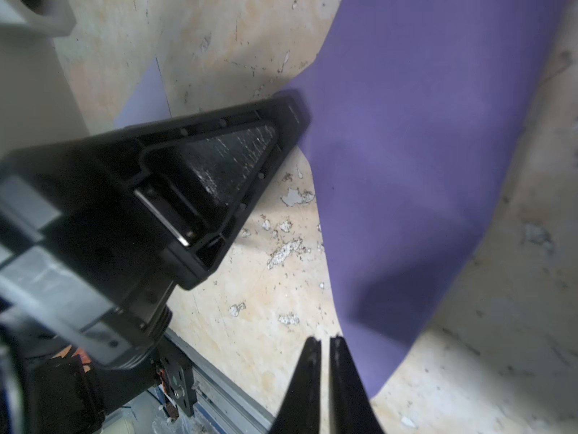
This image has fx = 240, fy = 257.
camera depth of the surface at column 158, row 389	34.8 centimeters
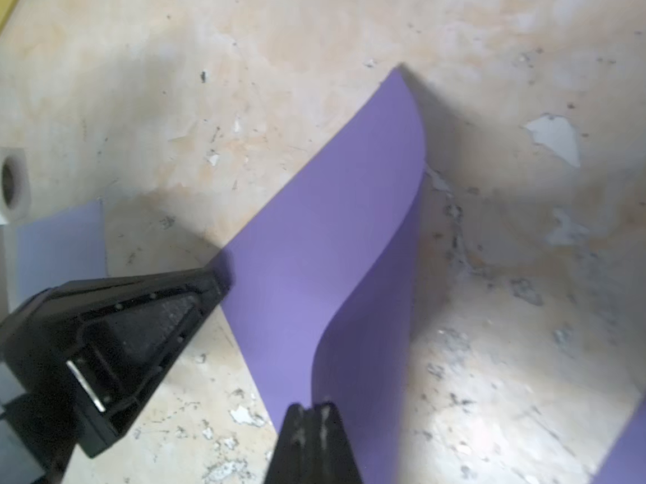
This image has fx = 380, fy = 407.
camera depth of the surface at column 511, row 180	13.8 centimeters
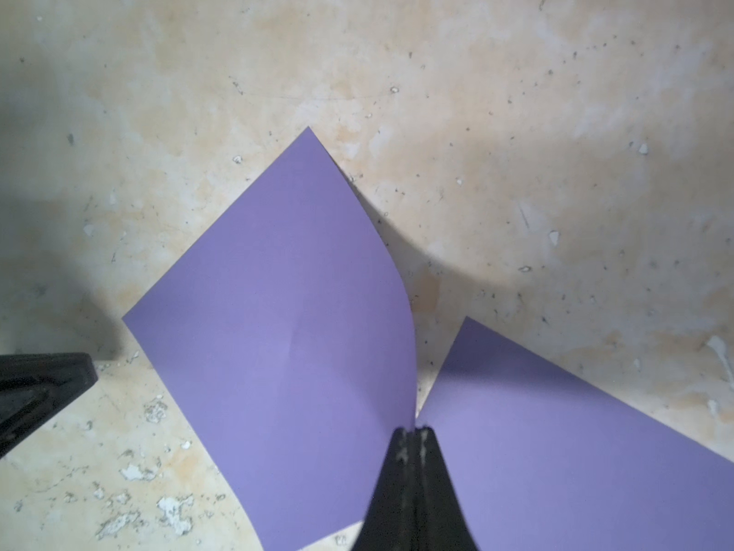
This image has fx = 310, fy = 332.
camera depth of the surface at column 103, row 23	18.0 centimeters
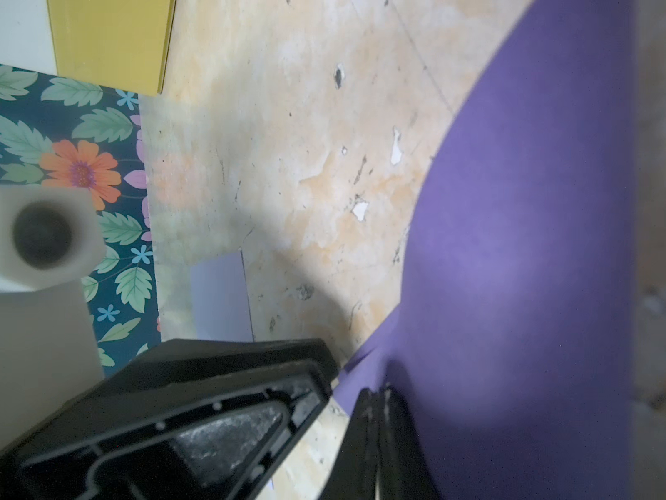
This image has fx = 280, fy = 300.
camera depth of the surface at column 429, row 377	7.9 centimeters
